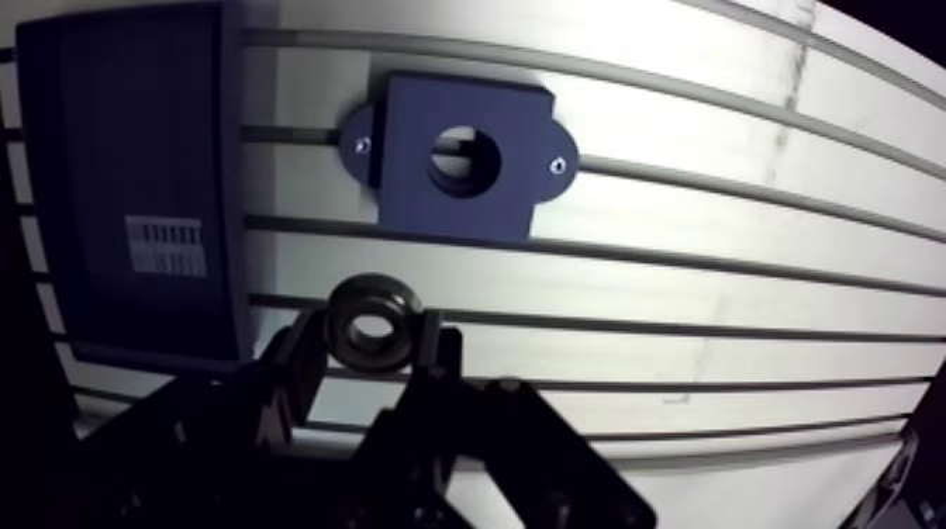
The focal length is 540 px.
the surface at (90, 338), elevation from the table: 0.7 in
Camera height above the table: 10.3 in
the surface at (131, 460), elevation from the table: 7.5 in
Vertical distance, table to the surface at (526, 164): 0.9 in
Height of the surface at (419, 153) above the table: 0.9 in
